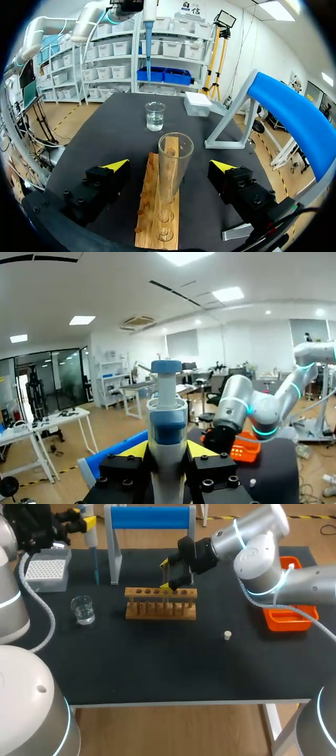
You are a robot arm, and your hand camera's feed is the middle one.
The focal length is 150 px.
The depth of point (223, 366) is 4.72 m.
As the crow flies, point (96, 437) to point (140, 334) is 4.42 m.
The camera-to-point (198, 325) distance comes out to 5.26 m.
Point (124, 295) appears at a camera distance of 2.43 m.
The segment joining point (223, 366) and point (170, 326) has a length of 2.31 m.
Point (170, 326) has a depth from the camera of 5.13 m.
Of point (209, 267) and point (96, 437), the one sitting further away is point (96, 437).
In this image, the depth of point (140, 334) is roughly 5.81 m.
